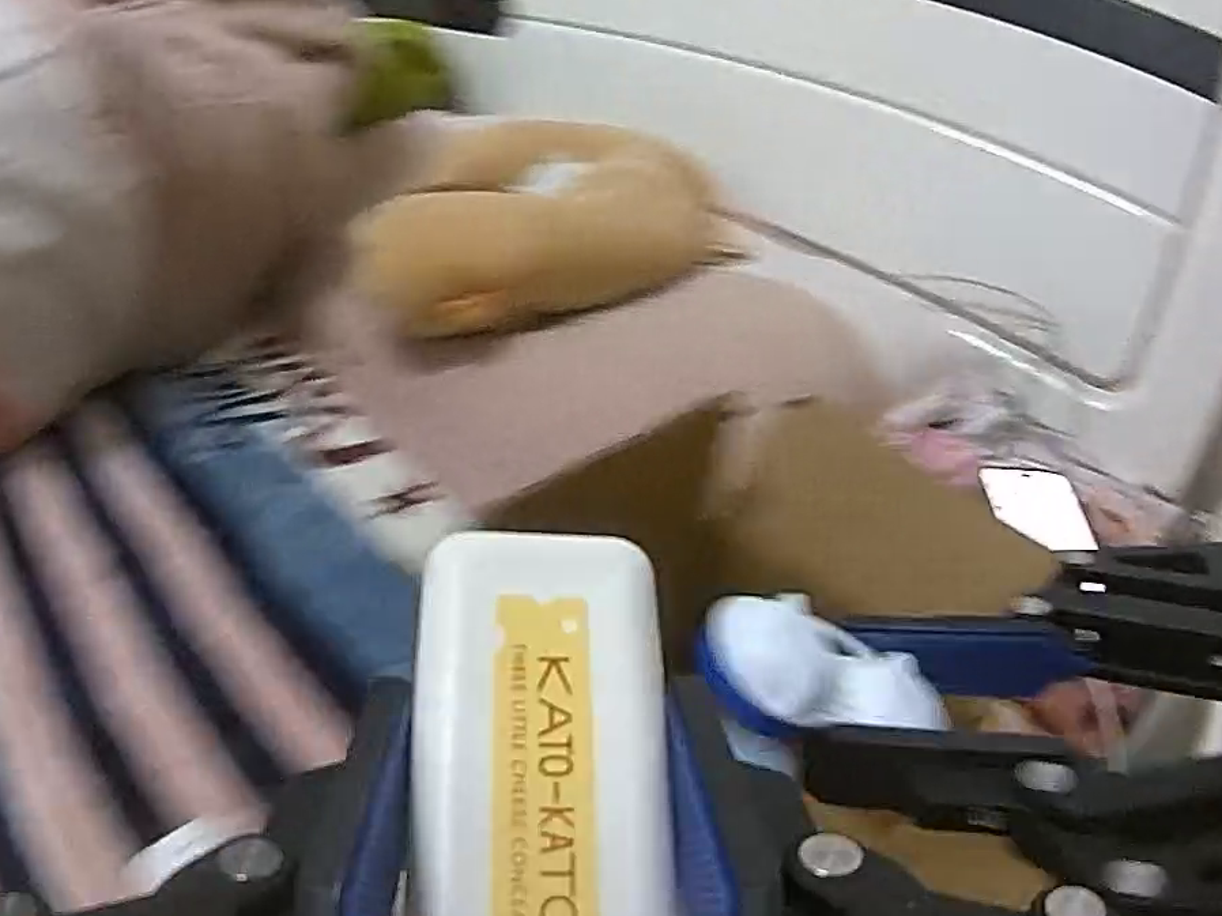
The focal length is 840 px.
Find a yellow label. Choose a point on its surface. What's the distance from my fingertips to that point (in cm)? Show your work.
Where the fingertips would meet: at (538, 698), depth: about 13.1 cm
Yellow label: at (543, 813), depth: about 10.0 cm
Ahead = object depth - fingertip depth = 10.0 - 13.1 = -3.1 cm
Right of the fingertips: about 0.1 cm
Down from the fingertips: about 0.7 cm
Total distance = sqrt(ahead^2 + right^2 + down^2) = sqrt((-3.1)^2 + 0.1^2 + 0.7^2) = 3.2 cm
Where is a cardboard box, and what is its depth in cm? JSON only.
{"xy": [814, 487], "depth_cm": 35.2}
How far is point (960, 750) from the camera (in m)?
0.13
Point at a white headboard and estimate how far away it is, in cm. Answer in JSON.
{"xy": [881, 38], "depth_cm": 64.1}
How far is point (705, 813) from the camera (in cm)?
8.9
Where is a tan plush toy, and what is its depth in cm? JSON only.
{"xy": [543, 229], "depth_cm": 58.2}
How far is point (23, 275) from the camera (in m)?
0.47
